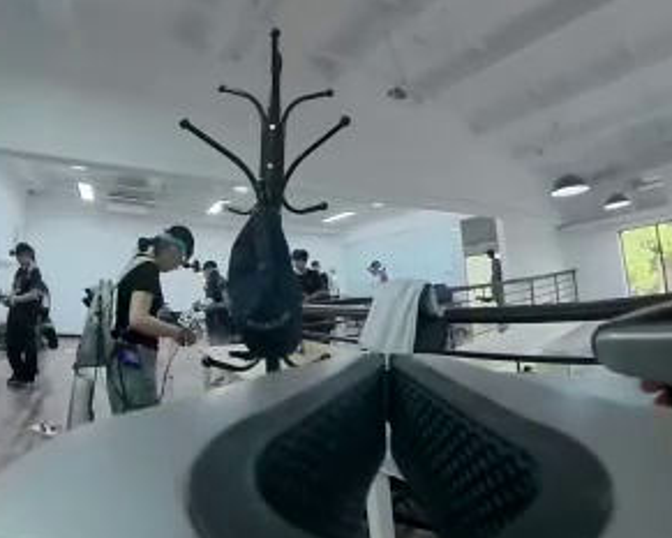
Query: Give the depth of the coat stand relative to the camera. I need it in meters. Leave out the unit. Not visible? Then just say unknown.
Result: 0.75
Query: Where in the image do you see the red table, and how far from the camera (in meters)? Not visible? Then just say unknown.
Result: unknown
Query: Estimate depth: point 190,144. I need it in meters. Leave out the unit.
Result: 2.93
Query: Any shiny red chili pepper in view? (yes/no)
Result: no
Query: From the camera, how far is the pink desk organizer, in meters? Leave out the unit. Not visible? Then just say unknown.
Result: unknown
